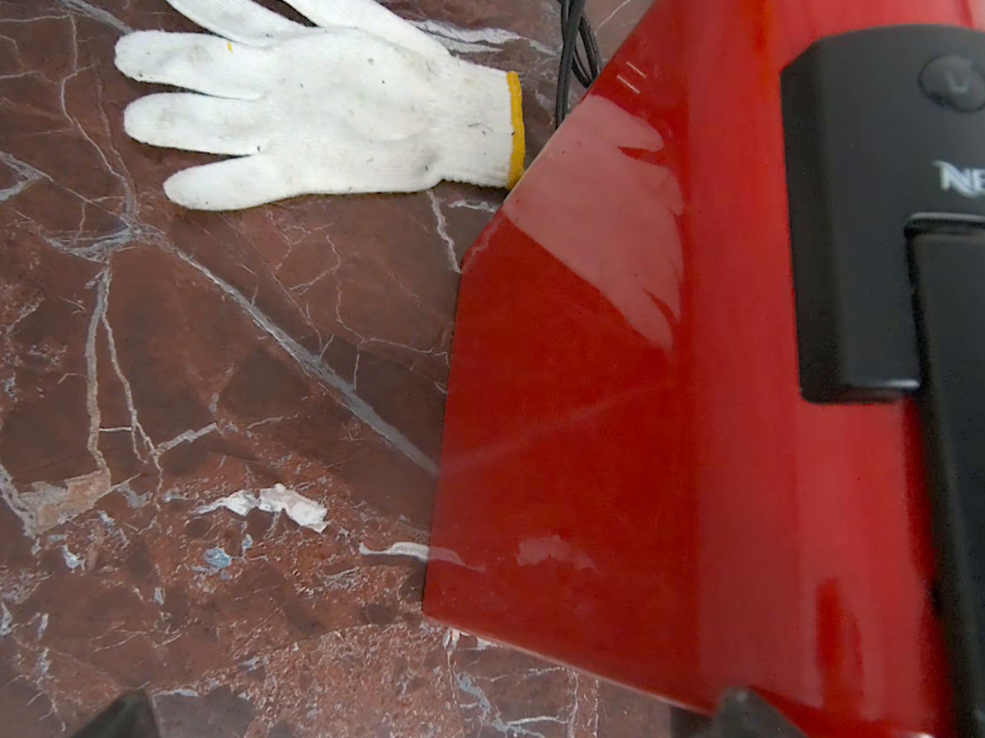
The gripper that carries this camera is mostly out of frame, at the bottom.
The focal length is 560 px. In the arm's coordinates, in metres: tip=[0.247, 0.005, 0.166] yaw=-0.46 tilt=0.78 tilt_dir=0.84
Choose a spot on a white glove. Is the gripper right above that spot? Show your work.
White glove: pixel (331, 92)
Going straight down, the gripper lands at: (342, 632)
Error right in the image ≈ -0.019 m
Error up in the image ≈ 0.254 m
Image right, in the arm's axes = (cos(yaw), sin(yaw)) = (cos(-0.46), sin(-0.46)) = (0.896, -0.444)
Image up, in the arm's axes = (-sin(yaw), cos(yaw)) = (0.444, 0.896)
Move = error right * image right + error up * image up = -0.019 * (0.896, -0.444) + 0.254 * (0.444, 0.896) = (0.096, 0.236) m
New position = tip + move = (0.247, 0.005) + (0.096, 0.236) = (0.343, 0.241) m
Distance to move = sqrt(0.096^2 + 0.236^2) = 0.255 m
Lined up (within 0.02 m)? 0.255 >= 0.02, so no
